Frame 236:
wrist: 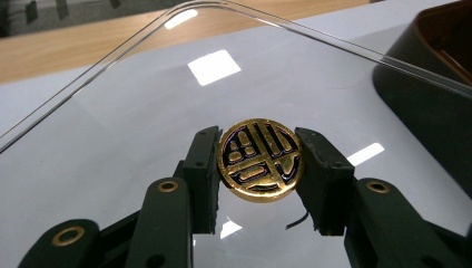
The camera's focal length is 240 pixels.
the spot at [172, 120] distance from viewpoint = 21.1cm.
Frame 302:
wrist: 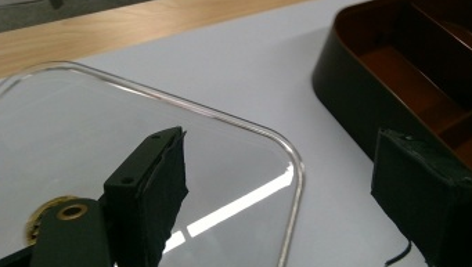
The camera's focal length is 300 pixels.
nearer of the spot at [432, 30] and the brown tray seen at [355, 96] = The brown tray seen at [355, 96].
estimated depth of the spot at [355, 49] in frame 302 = 29.8cm.
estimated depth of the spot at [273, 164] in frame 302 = 23.5cm.
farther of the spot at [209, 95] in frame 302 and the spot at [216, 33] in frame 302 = The spot at [216, 33] in frame 302.
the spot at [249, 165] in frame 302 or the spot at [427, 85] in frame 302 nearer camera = The spot at [249, 165] in frame 302.
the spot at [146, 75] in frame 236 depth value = 23.4cm.
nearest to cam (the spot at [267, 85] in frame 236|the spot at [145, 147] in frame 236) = The spot at [145, 147] in frame 236.
